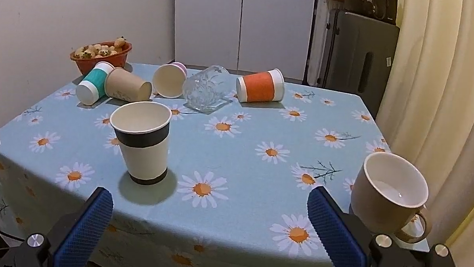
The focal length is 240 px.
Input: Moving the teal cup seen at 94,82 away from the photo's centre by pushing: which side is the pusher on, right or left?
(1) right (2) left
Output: (1)
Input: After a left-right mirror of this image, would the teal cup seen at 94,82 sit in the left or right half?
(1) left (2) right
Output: (2)
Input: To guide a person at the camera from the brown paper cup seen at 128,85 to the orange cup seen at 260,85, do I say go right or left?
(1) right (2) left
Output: (1)
